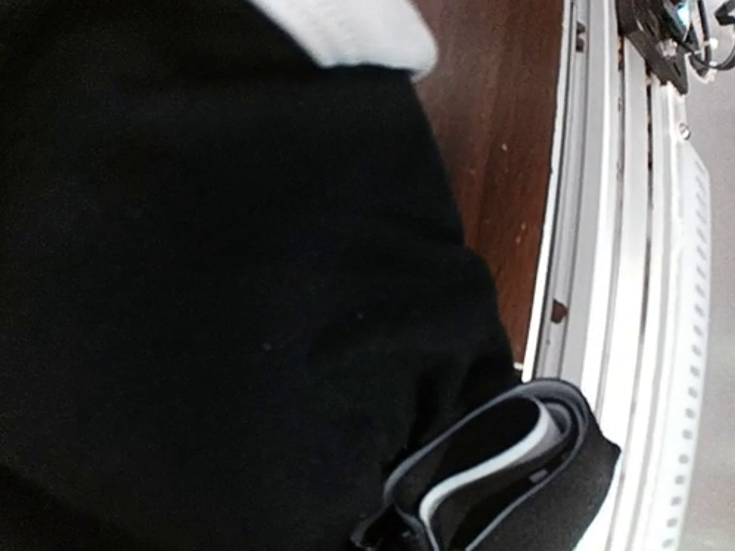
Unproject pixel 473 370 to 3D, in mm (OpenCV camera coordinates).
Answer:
(23, 20, 103)

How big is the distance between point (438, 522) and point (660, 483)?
6.28 inches

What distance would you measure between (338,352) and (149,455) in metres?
0.04

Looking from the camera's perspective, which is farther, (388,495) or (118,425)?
(388,495)

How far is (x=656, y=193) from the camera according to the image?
20.4cm

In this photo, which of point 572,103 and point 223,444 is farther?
point 572,103

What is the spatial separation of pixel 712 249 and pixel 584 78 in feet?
0.49

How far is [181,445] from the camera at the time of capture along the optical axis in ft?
0.23

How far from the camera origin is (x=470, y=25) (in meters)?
0.14

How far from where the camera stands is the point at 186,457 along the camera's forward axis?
0.231ft

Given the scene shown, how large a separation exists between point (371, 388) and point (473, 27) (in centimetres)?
11.3

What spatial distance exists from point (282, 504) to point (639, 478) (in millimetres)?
168

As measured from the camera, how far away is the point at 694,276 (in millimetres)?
221

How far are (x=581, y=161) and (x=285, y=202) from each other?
0.417 ft

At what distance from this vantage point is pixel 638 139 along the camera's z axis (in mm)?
199

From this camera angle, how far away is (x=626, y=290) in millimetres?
177

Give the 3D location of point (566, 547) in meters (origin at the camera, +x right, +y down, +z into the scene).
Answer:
(0.046, 0.064, 0.098)

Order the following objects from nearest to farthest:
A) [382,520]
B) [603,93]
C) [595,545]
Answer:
[382,520], [595,545], [603,93]

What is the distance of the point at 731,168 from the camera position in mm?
301

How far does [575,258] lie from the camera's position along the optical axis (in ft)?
0.53

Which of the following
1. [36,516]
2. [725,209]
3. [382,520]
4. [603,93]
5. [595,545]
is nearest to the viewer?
[36,516]

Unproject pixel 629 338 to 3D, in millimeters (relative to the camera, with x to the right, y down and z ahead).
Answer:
(103, 24, 175)
